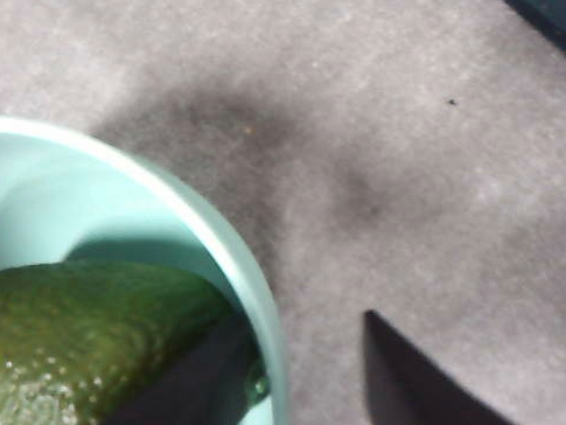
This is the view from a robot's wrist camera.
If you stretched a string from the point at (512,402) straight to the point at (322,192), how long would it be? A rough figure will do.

8 cm.

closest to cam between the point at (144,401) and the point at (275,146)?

The point at (144,401).

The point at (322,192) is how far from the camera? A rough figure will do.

15 cm.

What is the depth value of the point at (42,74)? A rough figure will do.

16 cm.

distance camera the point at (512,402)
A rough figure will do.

15 cm.

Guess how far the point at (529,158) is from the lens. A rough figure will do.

14 cm.

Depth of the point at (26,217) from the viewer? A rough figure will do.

15 cm.

